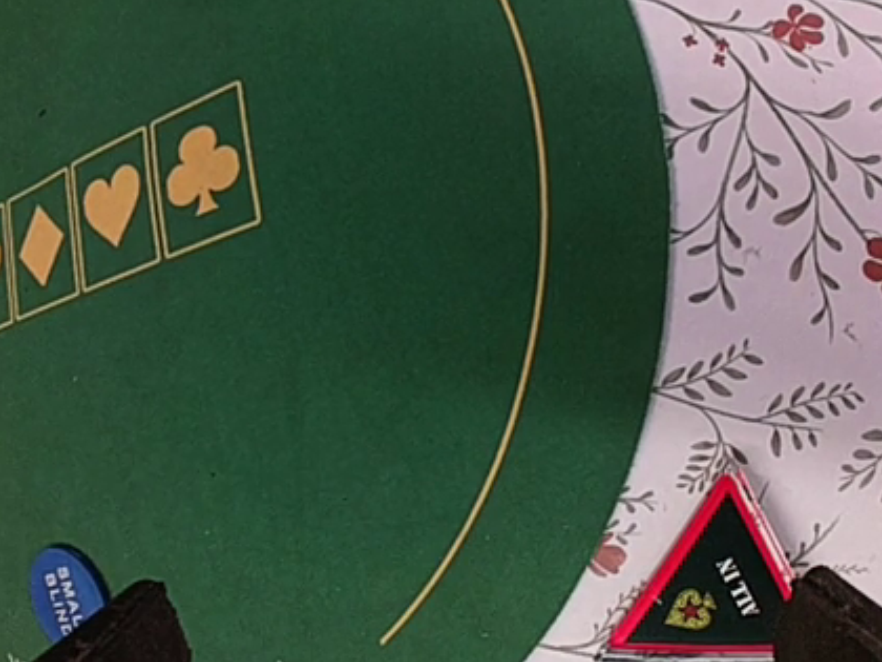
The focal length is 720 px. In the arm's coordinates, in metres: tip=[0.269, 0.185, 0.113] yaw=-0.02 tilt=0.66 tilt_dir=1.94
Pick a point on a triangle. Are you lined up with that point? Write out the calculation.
Triangle: at (712, 604)
Going straight down, the gripper lands at: (584, 502)
Gap right in the image ~ 0.037 m
Gap up in the image ~ -0.030 m
Image right, in the arm's axes = (cos(yaw), sin(yaw)) = (cos(-0.02), sin(-0.02)) = (1.000, -0.020)
Image up, in the arm's axes = (-sin(yaw), cos(yaw)) = (0.020, 1.000)
Move = gap right * image right + gap up * image up = 0.037 * (1.000, -0.020) + (-0.030) * (0.020, 1.000) = (0.036, -0.031) m
Target = tip + move = (0.269, 0.185) + (0.036, -0.031) = (0.305, 0.154) m
Distance to move = sqrt(0.036**2 + (-0.031)**2) = 0.048 m
Lined up (within 0.02 m)? 0.048 >= 0.02, so no
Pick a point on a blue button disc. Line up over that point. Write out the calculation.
Blue button disc: at (70, 593)
Going straight down, the gripper lands at: (584, 502)
Gap right in the image ~ -0.199 m
Gap up in the image ~ -0.054 m
Image right, in the arm's axes = (cos(yaw), sin(yaw)) = (cos(-0.02), sin(-0.02)) = (1.000, -0.020)
Image up, in the arm's axes = (-sin(yaw), cos(yaw)) = (0.020, 1.000)
Move = gap right * image right + gap up * image up = -0.199 * (1.000, -0.020) + (-0.054) * (0.020, 1.000) = (-0.200, -0.050) m
Target = tip + move = (0.269, 0.185) + (-0.200, -0.050) = (0.069, 0.135) m
Distance to move = sqrt((-0.200)**2 + (-0.050)**2) = 0.206 m
Lined up before the move (within 0.02 m)? 0.206 >= 0.02, so no
